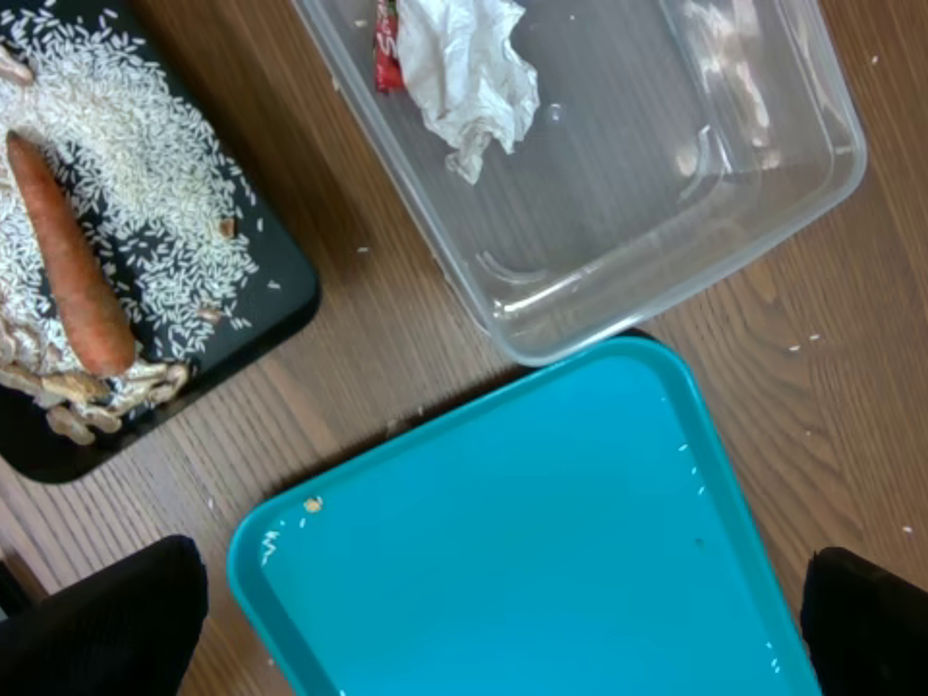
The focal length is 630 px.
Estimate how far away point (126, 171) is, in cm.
32.1
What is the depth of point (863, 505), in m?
0.430
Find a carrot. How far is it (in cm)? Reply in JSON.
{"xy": [89, 310], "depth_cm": 31.1}
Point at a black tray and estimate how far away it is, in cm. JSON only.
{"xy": [43, 455], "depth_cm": 33.6}
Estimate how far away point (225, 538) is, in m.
0.371
